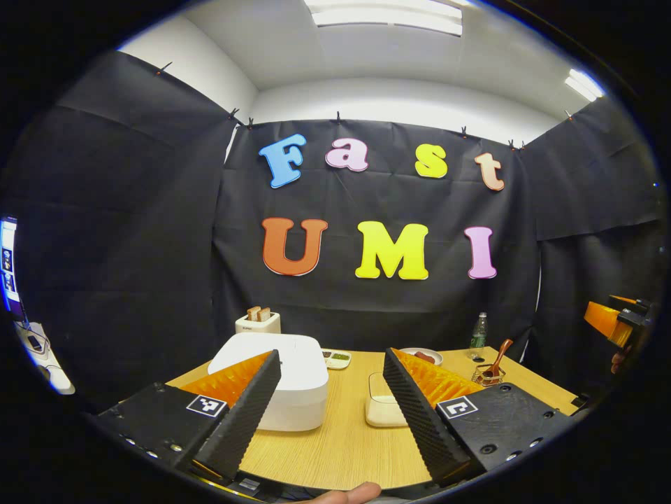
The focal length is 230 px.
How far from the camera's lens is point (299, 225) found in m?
1.059

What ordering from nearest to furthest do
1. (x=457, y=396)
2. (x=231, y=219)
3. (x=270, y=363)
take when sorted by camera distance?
(x=457, y=396) → (x=270, y=363) → (x=231, y=219)

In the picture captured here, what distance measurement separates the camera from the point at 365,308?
3.258 feet

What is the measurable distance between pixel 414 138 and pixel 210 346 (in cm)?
169.2

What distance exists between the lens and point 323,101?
142.8 centimetres

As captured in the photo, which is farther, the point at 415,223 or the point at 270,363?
the point at 415,223

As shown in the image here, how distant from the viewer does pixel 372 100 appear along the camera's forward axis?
133.9cm

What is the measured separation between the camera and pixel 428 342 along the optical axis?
0.939 meters

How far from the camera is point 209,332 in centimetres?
92.6

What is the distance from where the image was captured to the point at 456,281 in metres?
0.958

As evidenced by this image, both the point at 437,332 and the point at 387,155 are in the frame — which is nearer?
the point at 437,332

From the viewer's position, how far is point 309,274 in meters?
1.024

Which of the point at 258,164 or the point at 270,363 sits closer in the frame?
the point at 270,363

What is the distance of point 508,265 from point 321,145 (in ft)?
4.145

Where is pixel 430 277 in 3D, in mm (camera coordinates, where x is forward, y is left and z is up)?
(985, -453, -137)

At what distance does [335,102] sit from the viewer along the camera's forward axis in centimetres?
140.6

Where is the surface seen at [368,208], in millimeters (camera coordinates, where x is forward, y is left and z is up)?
(1061, -158, 243)

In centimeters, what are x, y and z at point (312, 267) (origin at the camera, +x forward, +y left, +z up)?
(102.9, 10.9, -7.9)

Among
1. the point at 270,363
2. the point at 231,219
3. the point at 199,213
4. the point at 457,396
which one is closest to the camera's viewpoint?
the point at 457,396

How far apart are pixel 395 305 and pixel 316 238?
1.702 ft

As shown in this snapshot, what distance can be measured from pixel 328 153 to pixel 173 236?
0.900 metres

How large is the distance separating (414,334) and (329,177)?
38.51 inches

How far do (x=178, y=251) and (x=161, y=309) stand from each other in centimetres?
29.9
